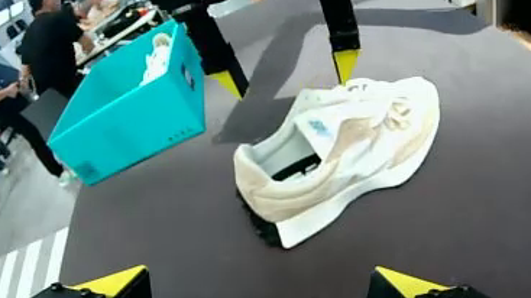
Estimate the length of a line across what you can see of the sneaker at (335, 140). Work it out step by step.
True size: about 13.4 cm
Endpoints: (306, 90), (365, 192)
Apparent size = sqrt((365 - 306)^2 + (192 - 90)^2) = 118 px
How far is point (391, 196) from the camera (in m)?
0.335
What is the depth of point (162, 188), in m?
0.497
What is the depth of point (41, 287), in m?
1.555
